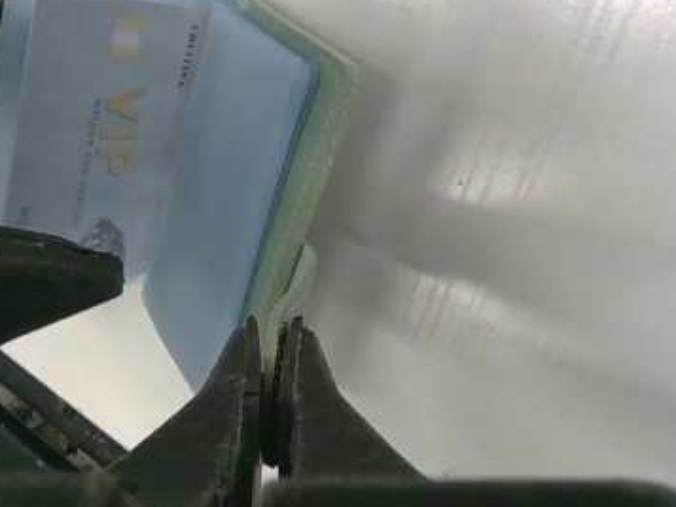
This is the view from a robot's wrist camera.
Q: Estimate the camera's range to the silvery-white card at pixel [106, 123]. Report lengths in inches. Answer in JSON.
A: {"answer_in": 7.1}
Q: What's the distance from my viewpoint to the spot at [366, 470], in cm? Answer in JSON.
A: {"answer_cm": 8.1}
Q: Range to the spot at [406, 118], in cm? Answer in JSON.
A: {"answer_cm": 19.2}
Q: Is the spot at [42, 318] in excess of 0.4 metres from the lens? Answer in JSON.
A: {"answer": false}
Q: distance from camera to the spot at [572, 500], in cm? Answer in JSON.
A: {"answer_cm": 3.4}
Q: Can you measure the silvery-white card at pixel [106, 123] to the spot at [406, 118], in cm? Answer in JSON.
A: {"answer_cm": 7.5}
